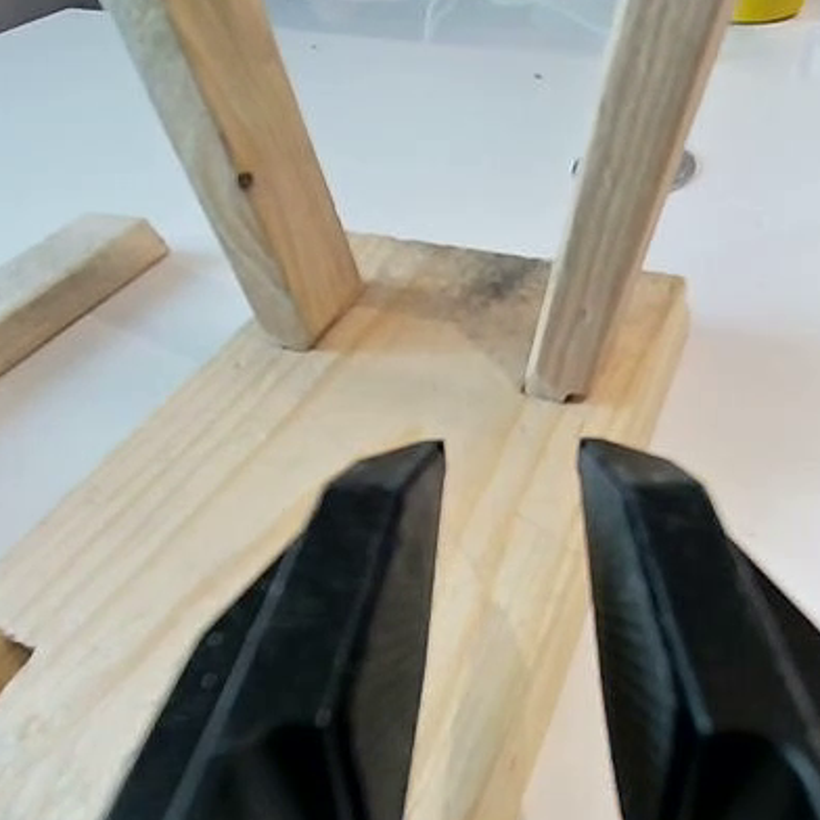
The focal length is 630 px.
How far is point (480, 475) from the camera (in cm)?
15.9
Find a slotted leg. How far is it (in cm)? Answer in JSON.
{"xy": [193, 21], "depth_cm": 15.2}
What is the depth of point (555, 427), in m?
0.168
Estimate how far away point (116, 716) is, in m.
0.126
